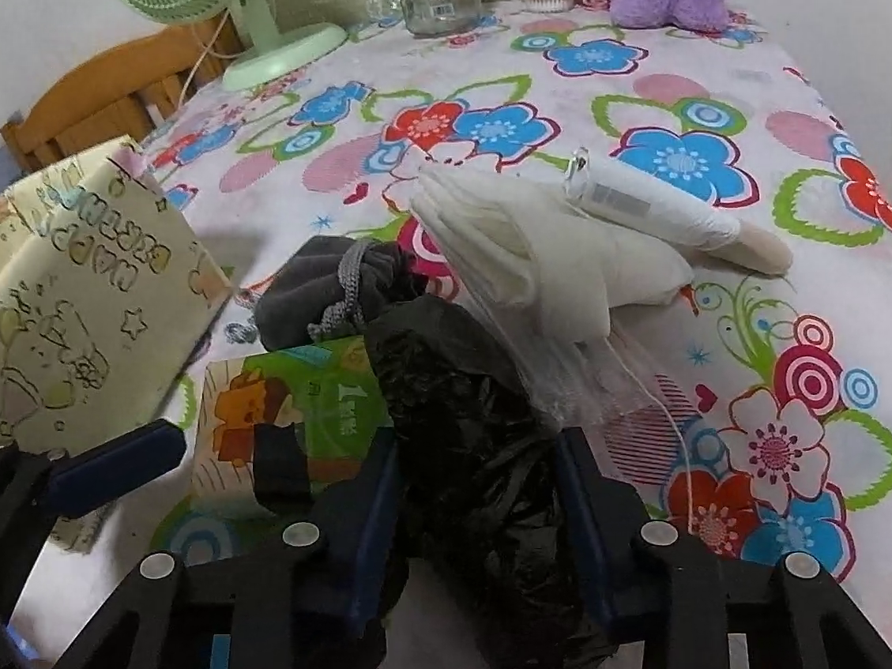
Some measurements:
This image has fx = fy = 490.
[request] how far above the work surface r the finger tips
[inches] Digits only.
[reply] 0.7
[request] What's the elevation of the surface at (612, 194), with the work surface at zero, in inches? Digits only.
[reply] 1.9
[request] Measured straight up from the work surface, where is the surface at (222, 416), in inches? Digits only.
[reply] 1.2
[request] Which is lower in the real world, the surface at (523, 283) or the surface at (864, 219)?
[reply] surface at (864, 219)
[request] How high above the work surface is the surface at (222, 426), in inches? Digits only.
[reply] 1.1
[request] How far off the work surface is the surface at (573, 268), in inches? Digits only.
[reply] 2.0
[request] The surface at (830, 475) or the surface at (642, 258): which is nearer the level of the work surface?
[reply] surface at (830, 475)
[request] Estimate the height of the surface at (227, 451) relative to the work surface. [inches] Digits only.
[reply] 1.1
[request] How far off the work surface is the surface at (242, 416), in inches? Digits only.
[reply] 1.1
